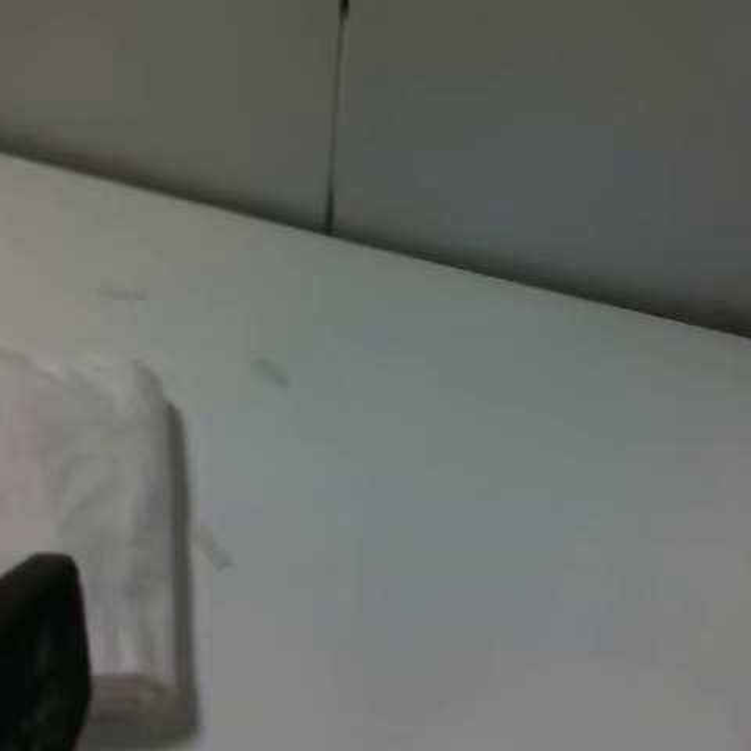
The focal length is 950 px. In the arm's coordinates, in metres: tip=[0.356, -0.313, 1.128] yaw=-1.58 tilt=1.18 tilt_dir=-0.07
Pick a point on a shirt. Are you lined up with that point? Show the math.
Shirt: at (39, 501)
Where the gripper would land if lowered straight down: below the picture
Offset right in the picture ≈ -0.142 m
Offset up in the picture ≈ 0.253 m
Picture right, in the arm's axes = (cos(yaw), sin(yaw)) = (cos(-1.58), sin(-1.58)) = (-0.009, -1.000)
Picture up, in the arm's axes = (-sin(yaw), cos(yaw)) = (1.000, -0.009)
Move = offset right × picture right + offset up × picture up = -0.142 × (-0.009, -1.000) + 0.253 × (1.000, -0.009) = (0.254, 0.140) m
Goal = tip + move = (0.356, -0.313) + (0.254, 0.140) = (0.610, -0.173) m
Length of the move = √(0.254² + 0.140²) = 0.290 m
Lined up (within 0.02 m)? 0.290 ≥ 0.02, so no
